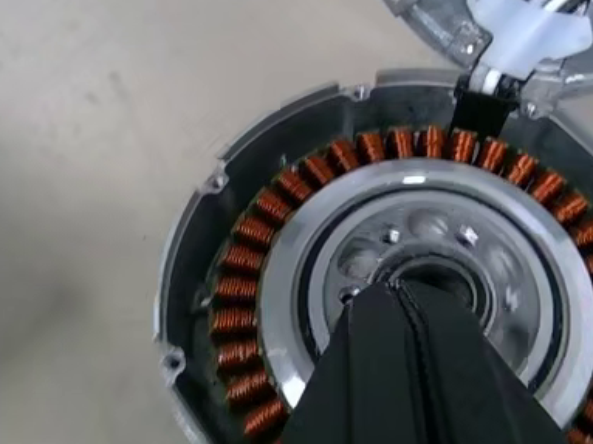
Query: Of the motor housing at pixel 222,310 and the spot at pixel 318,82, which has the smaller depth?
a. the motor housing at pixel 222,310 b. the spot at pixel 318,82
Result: a
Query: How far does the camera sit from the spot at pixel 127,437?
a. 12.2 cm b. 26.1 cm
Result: a
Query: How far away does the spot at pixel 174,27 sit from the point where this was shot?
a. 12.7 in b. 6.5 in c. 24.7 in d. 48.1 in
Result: b
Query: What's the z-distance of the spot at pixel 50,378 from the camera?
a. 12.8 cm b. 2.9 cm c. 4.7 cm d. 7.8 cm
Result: a
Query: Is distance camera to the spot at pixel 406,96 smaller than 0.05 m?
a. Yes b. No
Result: b
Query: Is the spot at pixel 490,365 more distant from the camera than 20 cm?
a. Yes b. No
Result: b
